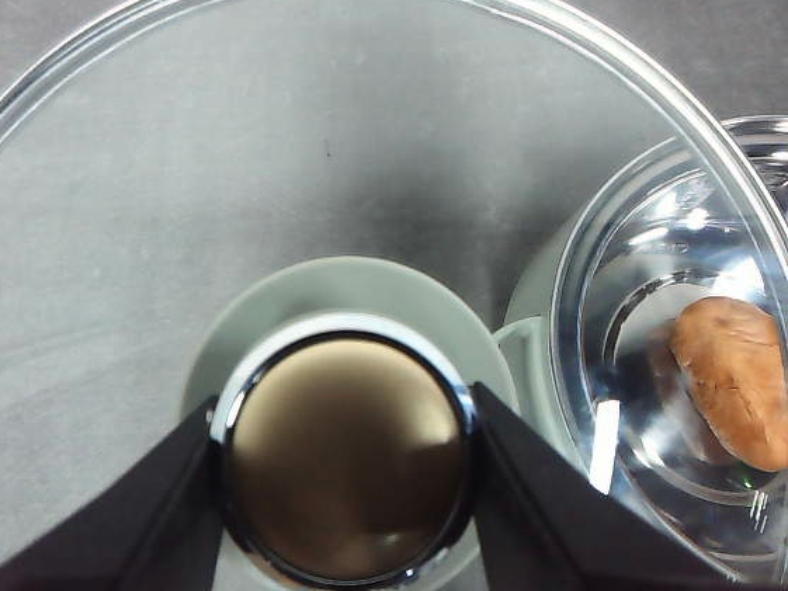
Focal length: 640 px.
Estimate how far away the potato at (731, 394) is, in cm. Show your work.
Real size ≈ 8.5 cm
Opposite edges: (717, 297), (741, 460)
Apparent size = √((741 − 717)² + (460 − 297)²) = 165 px
Distance = focal length × real size ÷ apparent size = 640 × 8.5 ÷ 165 = 33.0 cm
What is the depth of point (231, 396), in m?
0.11
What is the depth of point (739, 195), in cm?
16.6
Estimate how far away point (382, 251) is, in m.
0.46
